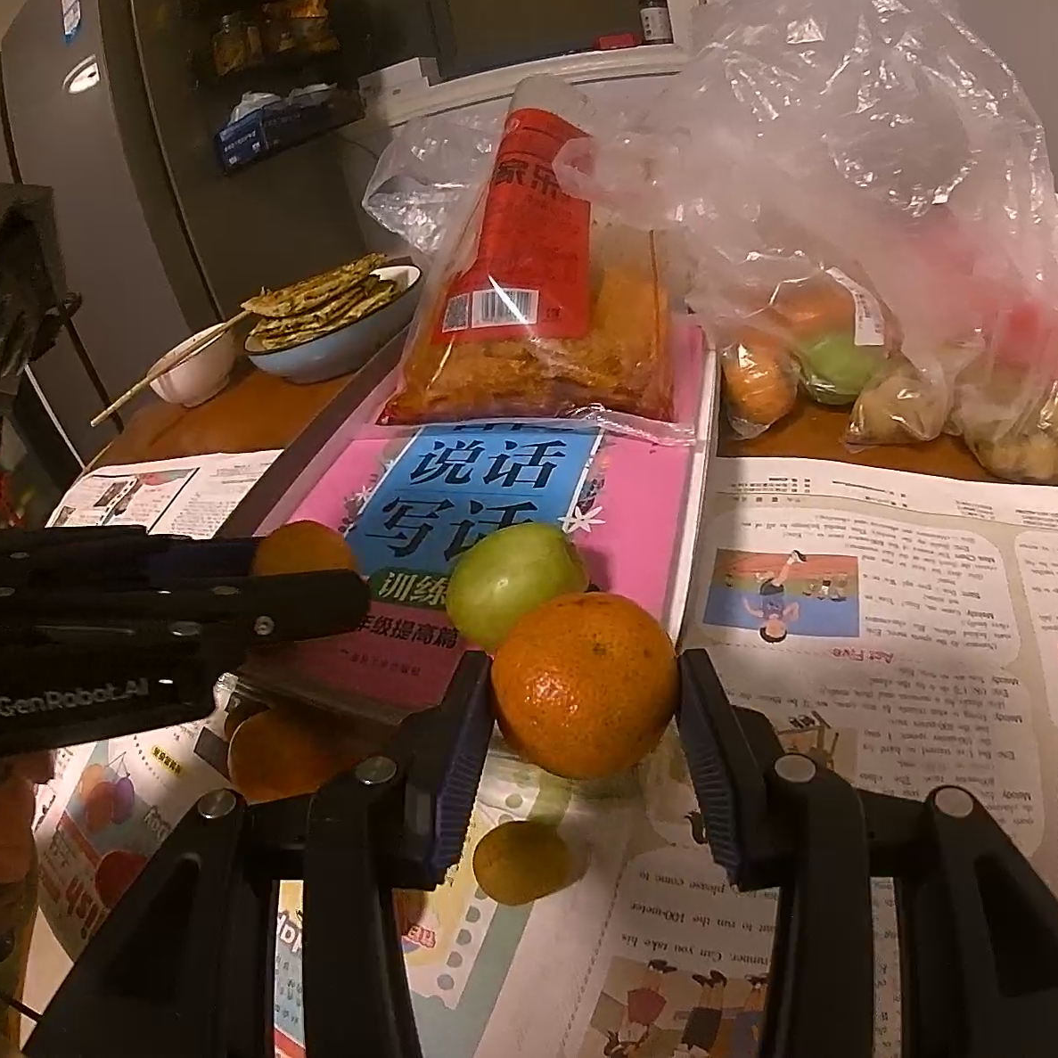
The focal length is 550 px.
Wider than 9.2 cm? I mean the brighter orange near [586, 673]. No
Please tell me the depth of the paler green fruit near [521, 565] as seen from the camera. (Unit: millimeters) Approx. 175 mm
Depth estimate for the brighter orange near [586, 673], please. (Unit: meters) Approx. 0.103 m
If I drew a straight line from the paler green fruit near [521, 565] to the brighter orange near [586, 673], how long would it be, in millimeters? Approx. 76 mm
